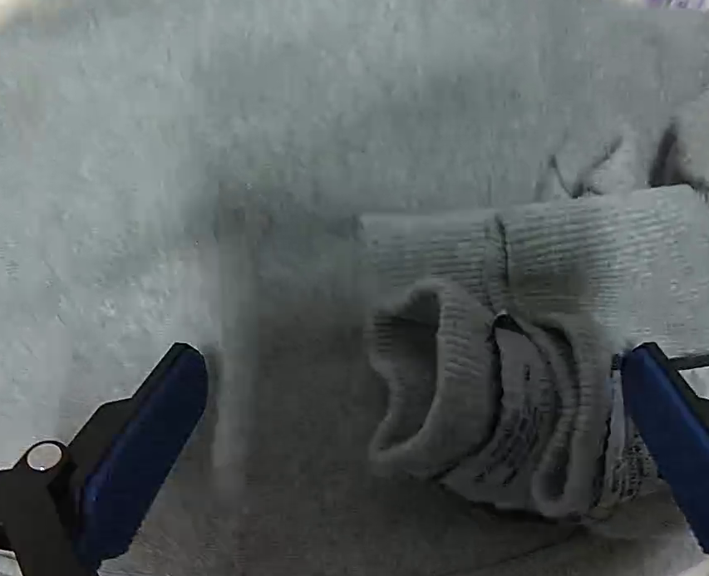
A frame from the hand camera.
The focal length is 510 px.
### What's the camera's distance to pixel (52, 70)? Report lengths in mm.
141

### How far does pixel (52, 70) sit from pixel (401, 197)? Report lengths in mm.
126

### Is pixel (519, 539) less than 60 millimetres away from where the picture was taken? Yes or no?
no

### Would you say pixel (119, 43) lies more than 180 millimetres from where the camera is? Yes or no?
no

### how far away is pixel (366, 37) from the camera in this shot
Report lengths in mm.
142

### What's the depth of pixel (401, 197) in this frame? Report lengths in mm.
141

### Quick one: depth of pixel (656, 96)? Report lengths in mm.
146

